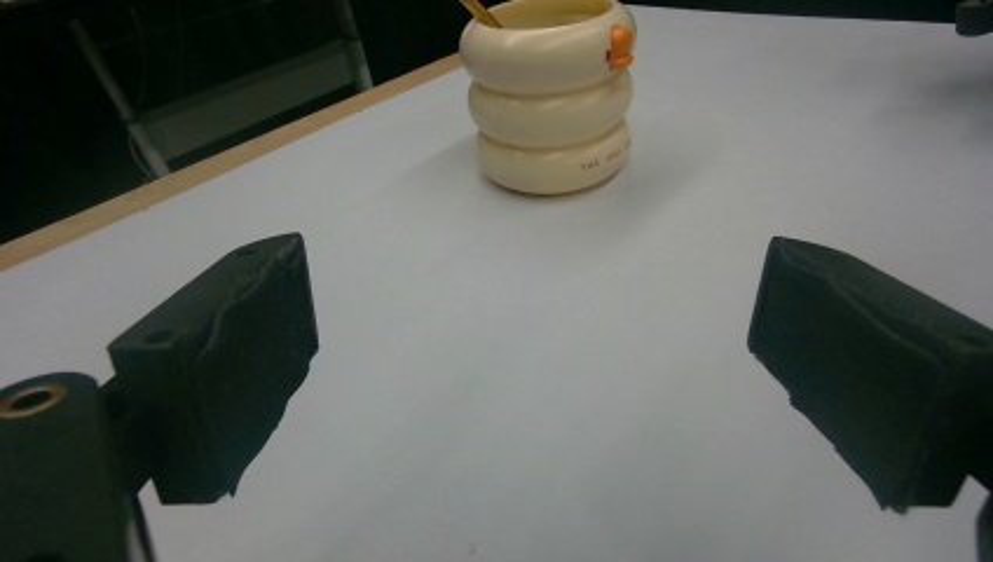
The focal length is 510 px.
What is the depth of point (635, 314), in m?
0.240
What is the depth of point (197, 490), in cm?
6.9
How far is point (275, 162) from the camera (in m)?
0.422
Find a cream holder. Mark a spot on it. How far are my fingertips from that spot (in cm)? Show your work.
Where the fingertips would meet: at (542, 290), depth: about 11.2 cm
Cream holder: at (546, 64), depth: about 26.9 cm
Forward = object depth - fingertip depth = 26.9 - 11.2 = 15.7 cm
Right of the fingertips: about 1.7 cm
Down from the fingertips: about -11.7 cm
Straight-line distance = sqrt(forward^2 + right^2 + down^2) = sqrt(15.7^2 + 1.7^2 + (-11.7)^2) = 19.7 cm
